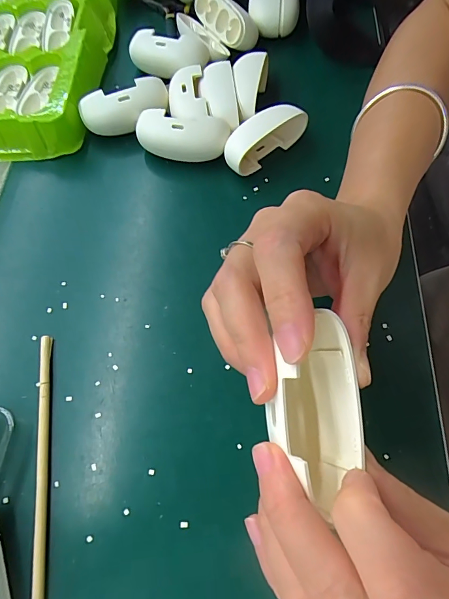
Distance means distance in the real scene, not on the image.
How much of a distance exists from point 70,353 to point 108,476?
0.245ft

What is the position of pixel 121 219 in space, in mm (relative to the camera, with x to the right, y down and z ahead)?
(-75, -58, 264)

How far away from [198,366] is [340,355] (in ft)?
0.351

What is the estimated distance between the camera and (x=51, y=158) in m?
0.287

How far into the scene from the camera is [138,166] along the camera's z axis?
286 mm

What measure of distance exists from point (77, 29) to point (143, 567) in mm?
388

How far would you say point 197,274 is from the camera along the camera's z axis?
246 mm

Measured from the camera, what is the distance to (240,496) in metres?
0.192

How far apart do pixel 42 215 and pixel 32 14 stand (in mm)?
216

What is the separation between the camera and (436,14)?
252 millimetres

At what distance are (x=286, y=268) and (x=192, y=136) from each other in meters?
0.185

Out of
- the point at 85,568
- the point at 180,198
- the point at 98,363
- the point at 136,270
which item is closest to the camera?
the point at 85,568

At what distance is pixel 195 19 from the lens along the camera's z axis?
328 millimetres

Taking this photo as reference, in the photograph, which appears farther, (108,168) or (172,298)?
(108,168)

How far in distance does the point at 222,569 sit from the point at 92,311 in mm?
161

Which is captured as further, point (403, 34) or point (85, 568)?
point (403, 34)

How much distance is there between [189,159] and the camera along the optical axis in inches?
10.77

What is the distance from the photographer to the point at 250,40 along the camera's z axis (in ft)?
1.038

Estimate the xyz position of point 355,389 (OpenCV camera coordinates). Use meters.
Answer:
(0.046, 0.032, 0.127)

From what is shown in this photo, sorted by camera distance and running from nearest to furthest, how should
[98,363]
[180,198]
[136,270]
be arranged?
[98,363]
[136,270]
[180,198]

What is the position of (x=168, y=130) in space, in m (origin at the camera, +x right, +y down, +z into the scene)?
(-0.040, -0.121, 0.262)

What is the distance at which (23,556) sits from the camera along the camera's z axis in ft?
0.596

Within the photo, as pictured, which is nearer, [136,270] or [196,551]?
[196,551]
